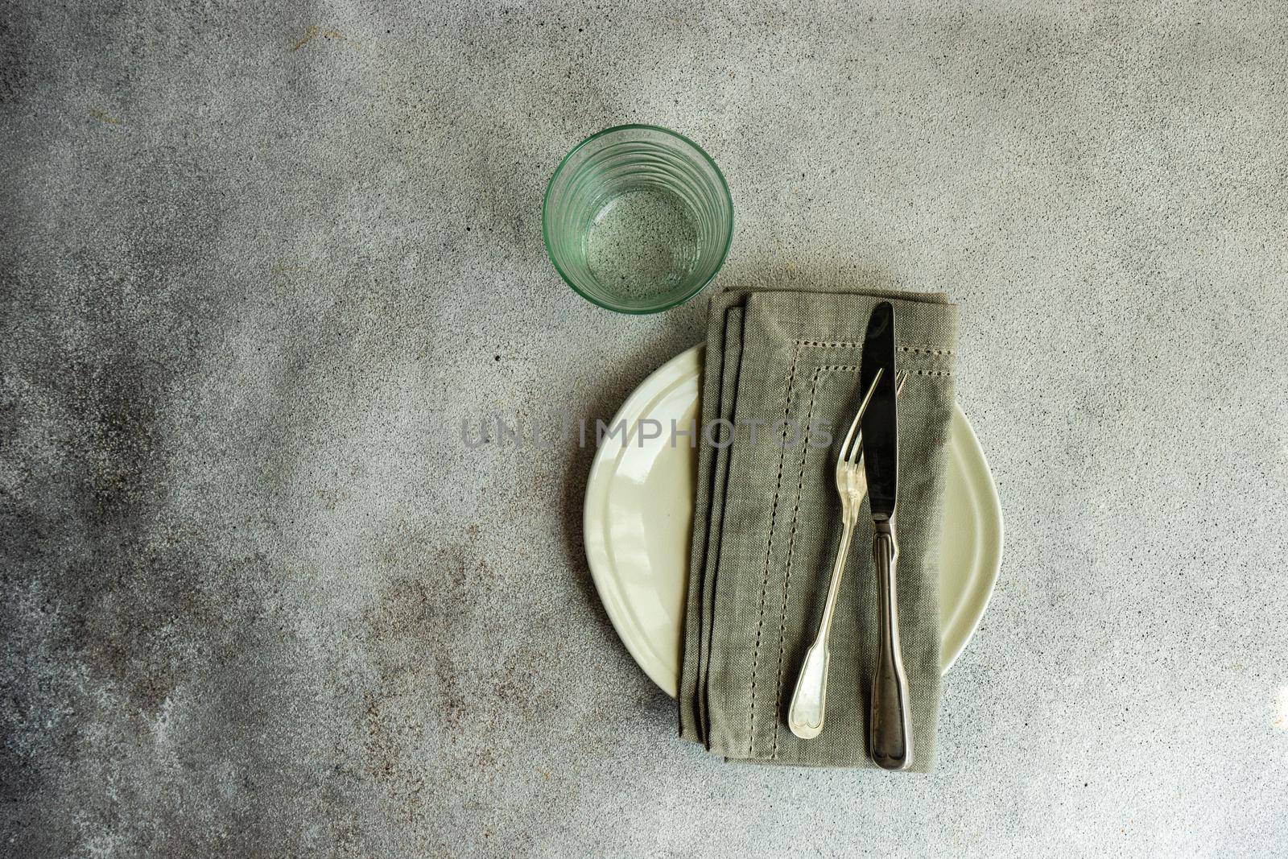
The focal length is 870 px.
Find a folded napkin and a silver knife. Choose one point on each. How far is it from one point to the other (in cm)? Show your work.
Folded napkin: pixel (798, 521), depth ≈ 40.5 cm
Silver knife: pixel (882, 541), depth ≈ 38.9 cm
Difference in the image plane ≈ 3.6 cm
Depth difference = 40.5 − 38.9 = 1.6 cm
Distance = √(difference in the image plane² + depth difference²) = √(3.6² + 1.6²) = 3.9 cm
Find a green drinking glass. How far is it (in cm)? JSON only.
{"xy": [637, 219], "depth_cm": 43.7}
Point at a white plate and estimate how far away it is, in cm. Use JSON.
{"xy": [662, 524], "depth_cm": 41.4}
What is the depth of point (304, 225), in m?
0.46
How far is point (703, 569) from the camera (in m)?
0.41
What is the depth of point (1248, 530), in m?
0.45
